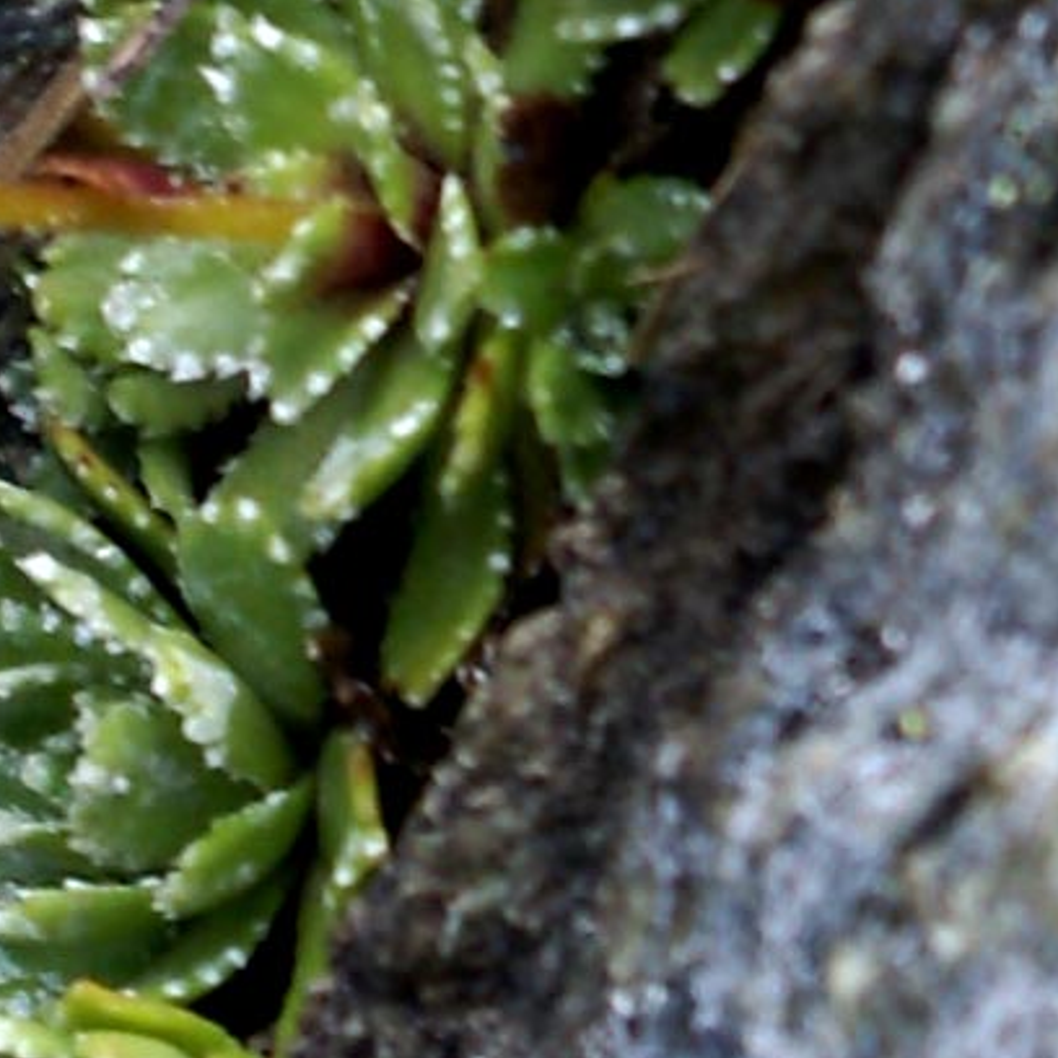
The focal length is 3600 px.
> What's the biggest dimension of the green leaf at <335, 862>?
1.3 cm
